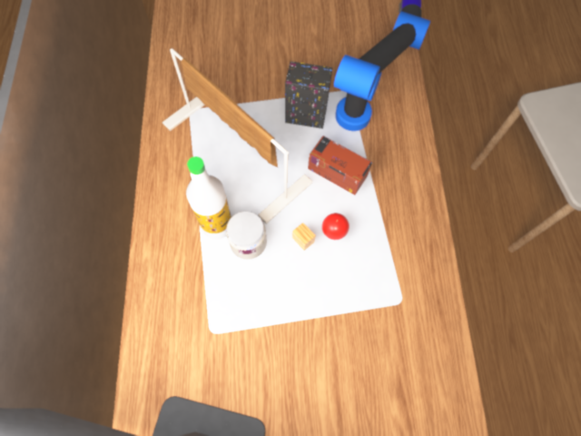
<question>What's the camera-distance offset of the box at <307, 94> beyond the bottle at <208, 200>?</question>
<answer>Roughly 18.5 centimeters.</answer>
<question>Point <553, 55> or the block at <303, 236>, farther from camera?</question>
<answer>Point <553, 55>.</answer>
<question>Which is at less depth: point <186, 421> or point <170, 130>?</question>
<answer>Point <186, 421>.</answer>
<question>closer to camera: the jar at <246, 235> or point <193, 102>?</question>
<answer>The jar at <246, 235>.</answer>
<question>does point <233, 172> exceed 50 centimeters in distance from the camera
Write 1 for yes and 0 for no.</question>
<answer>1</answer>
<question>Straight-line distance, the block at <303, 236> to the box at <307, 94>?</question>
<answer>Roughly 34.0 centimeters.</answer>
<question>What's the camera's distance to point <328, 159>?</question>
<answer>Roughly 110.9 centimeters.</answer>
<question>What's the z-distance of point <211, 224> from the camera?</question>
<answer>Roughly 101.6 centimeters.</answer>
